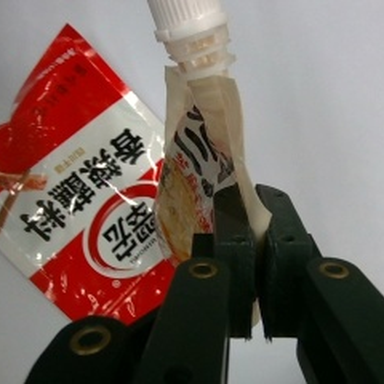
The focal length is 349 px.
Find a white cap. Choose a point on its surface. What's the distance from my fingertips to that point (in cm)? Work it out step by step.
Where the fingertips would meet: at (246, 212), depth ≈ 11.2 cm
White cap: at (189, 19), depth ≈ 7.6 cm
Ahead = object depth - fingertip depth = 7.6 - 11.2 = -3.6 cm
Right of the fingertips ≈ -1.5 cm
Down from the fingertips ≈ -4.4 cm
Distance = sqrt(ahead^2 + right^2 + down^2) = sqrt((-3.6)^2 + (-1.5)^2 + (-4.4)^2) = 5.9 cm
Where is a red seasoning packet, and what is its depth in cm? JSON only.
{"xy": [55, 199], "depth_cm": 25.9}
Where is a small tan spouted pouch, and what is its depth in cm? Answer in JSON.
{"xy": [195, 172], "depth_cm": 11.7}
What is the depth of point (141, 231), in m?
0.276
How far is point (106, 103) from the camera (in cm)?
27.4
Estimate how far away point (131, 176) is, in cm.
28.3
